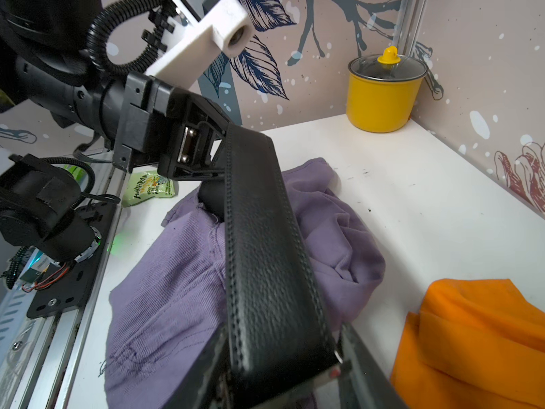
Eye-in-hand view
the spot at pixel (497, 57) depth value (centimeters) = 41
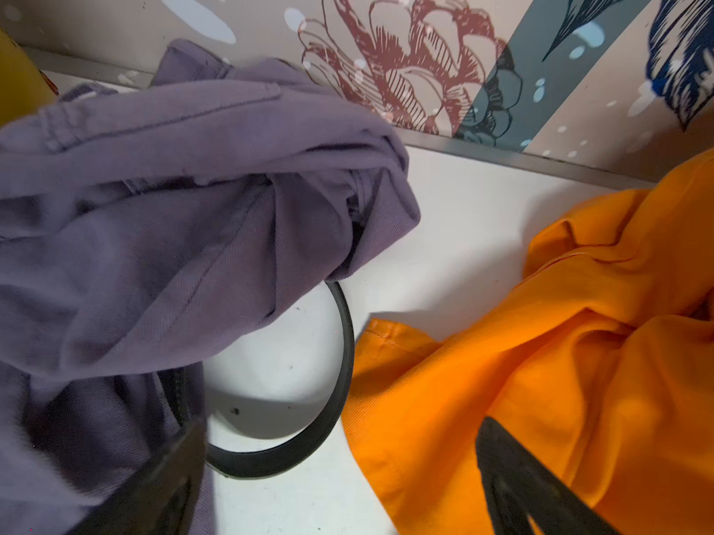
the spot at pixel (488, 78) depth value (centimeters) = 30
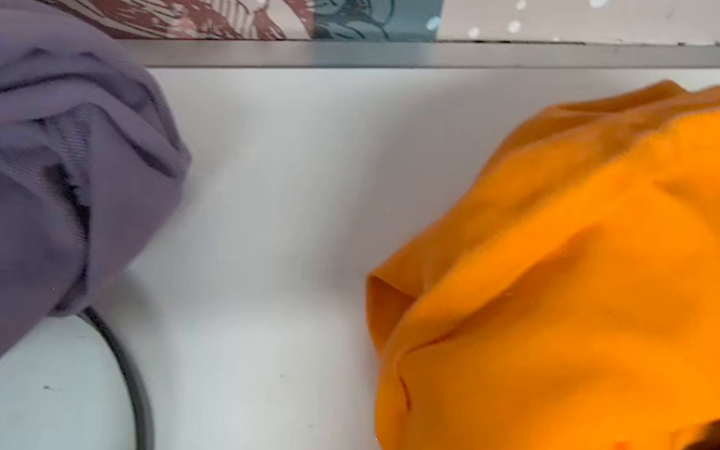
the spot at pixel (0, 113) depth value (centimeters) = 24
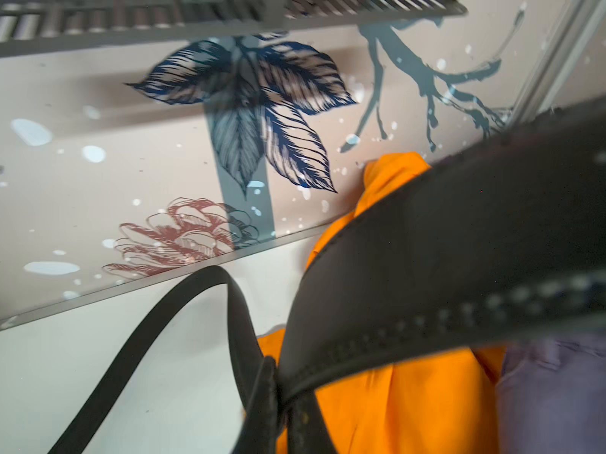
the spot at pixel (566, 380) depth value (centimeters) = 23
